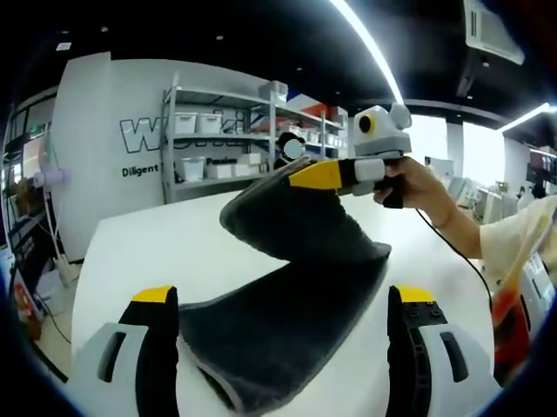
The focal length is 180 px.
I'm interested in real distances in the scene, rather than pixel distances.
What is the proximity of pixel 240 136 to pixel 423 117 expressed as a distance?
5726 millimetres

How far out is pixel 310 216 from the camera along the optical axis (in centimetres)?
19.3

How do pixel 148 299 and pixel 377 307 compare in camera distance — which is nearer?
pixel 148 299

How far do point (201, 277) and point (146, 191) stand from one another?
2.356 m

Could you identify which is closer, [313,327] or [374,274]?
[313,327]

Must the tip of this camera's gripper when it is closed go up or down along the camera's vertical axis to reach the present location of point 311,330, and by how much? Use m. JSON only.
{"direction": "down", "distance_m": 0.094}

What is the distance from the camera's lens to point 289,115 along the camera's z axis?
3332mm

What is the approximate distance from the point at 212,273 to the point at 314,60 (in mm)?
3655

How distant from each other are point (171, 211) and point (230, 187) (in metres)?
2.258

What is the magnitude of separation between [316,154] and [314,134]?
693mm

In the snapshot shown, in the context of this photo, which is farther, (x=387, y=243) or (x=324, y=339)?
(x=387, y=243)

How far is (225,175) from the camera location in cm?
232.3

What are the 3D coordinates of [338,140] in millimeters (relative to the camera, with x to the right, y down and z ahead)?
(1455, -1746, 4349)

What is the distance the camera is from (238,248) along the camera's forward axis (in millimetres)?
414

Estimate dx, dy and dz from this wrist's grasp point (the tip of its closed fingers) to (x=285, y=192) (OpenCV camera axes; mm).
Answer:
(5, -66, 49)

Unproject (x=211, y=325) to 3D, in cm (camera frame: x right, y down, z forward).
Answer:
(-8.3, 13.6, 17.2)

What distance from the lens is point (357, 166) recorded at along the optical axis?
16.5 centimetres

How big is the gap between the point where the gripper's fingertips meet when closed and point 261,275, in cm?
20.8

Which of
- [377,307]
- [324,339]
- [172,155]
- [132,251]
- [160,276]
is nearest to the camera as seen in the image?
[324,339]

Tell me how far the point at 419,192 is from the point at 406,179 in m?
0.029

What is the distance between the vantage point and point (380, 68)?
6.634ft

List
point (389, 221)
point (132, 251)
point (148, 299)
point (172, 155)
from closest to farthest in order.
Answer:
point (148, 299)
point (132, 251)
point (389, 221)
point (172, 155)

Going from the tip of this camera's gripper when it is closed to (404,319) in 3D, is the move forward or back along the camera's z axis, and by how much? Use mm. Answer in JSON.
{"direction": "back", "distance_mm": 61}

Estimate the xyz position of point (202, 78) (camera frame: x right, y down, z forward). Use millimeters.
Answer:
(-1231, -2010, 2137)

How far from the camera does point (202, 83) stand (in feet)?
7.115

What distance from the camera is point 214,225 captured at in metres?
0.557

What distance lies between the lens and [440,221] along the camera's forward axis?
0.202 metres
